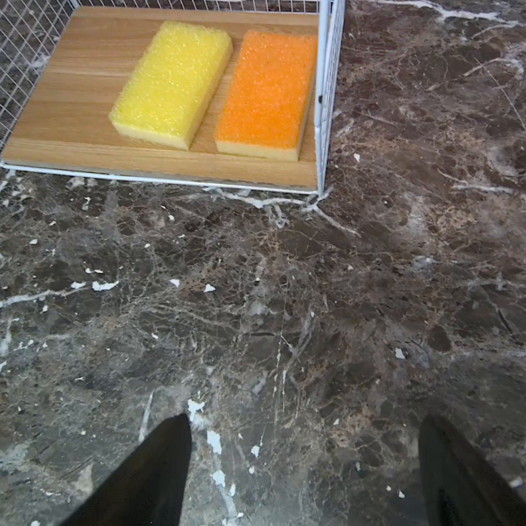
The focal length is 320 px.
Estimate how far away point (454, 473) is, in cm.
7.2
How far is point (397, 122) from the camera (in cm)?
29.5
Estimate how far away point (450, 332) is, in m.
0.231
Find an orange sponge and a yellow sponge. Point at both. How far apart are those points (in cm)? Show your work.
Orange sponge: at (266, 94), depth ≈ 27.1 cm
Yellow sponge: at (170, 82), depth ≈ 28.1 cm
Gap across the image ≈ 8.7 cm
Depth gap = 28.1 - 27.1 = 1.0 cm
Total distance = √(gap across the image² + depth gap²) = √(8.7² + 1.0²) = 8.8 cm
